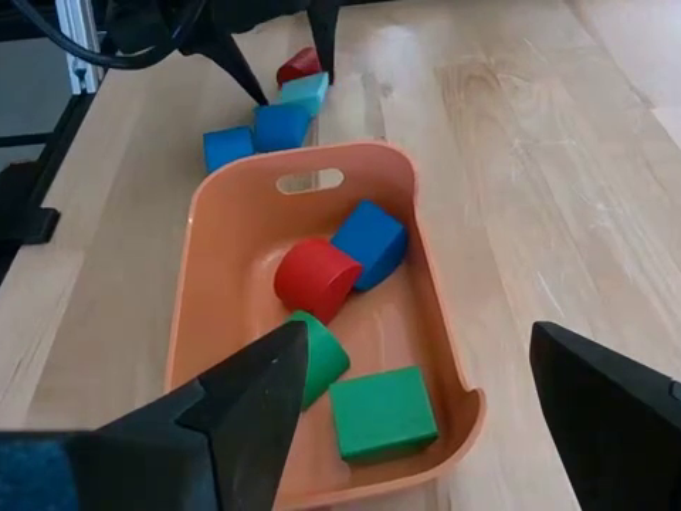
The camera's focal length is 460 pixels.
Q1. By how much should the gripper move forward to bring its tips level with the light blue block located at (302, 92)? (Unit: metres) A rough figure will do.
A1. 0.25

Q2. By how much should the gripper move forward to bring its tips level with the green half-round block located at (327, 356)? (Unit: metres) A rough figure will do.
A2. 0.08

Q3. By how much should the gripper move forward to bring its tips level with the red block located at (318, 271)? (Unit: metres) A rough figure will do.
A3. 0.10

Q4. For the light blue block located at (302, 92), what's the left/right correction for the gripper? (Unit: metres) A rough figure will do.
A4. left 0.06

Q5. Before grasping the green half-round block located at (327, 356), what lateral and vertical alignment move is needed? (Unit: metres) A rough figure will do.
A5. left 0.03, then down 0.05

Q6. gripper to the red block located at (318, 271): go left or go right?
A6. left

